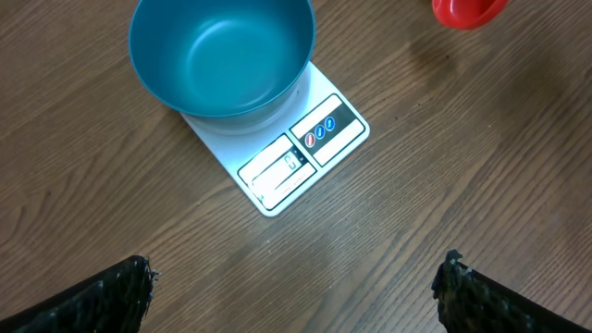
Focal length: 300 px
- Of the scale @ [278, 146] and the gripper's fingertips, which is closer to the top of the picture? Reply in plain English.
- The scale @ [278, 146] is nearer the top of the picture than the gripper's fingertips.
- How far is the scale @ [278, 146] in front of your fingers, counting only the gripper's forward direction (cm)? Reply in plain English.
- In the pointing direction, the distance still to close between the jaws and the scale @ [278, 146] is 23.4 centimetres.
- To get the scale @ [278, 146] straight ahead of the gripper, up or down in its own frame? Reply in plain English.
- In the gripper's frame, the vertical direction toward the scale @ [278, 146] is down.
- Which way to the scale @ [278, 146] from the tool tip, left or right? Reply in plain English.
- With the gripper as reference, the scale @ [278, 146] sits to the left.
